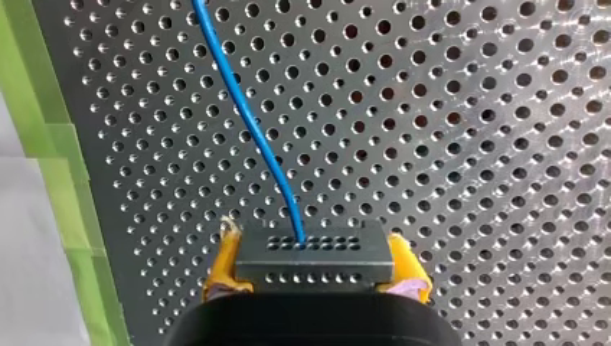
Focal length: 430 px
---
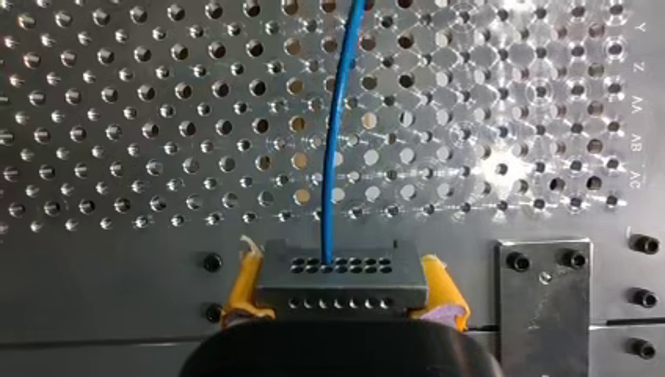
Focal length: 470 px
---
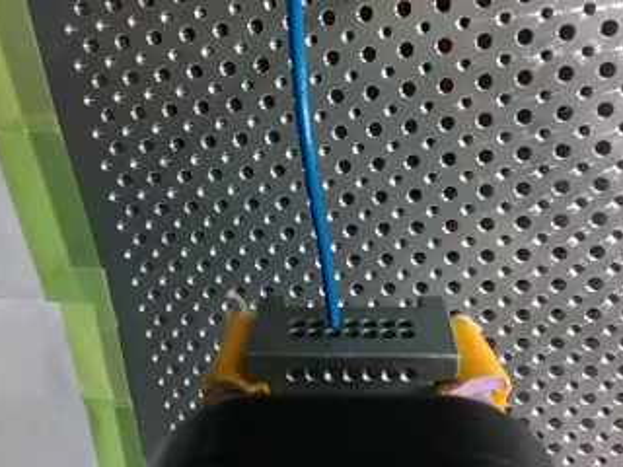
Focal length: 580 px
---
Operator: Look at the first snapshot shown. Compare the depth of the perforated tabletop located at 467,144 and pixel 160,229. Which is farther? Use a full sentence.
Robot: Between the perforated tabletop located at 467,144 and pixel 160,229, the more distant from the lens is pixel 160,229.
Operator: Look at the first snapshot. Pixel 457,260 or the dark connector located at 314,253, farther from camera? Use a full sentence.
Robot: Depth comparison of pixel 457,260 and the dark connector located at 314,253: the farther is pixel 457,260.
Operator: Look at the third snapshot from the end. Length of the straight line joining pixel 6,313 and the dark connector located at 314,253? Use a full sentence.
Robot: A string stretched from pixel 6,313 to the dark connector located at 314,253 would measure 17.7 inches.
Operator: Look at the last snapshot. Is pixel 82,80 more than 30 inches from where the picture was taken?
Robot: No.
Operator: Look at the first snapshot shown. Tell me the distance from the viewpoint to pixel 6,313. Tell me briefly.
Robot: Pixel 6,313 is at a depth of 17.0 inches.
